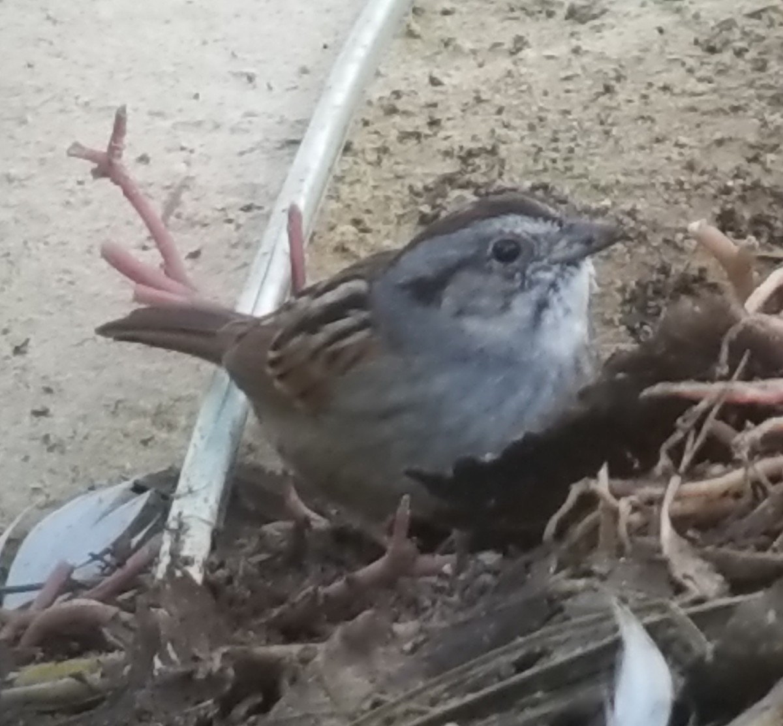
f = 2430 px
1. I need the width of the sparrow near [410, 352].
52 millimetres wide.
2. How far away from the viewer does the twig near [134, 193] sit?
It's 554 millimetres away.
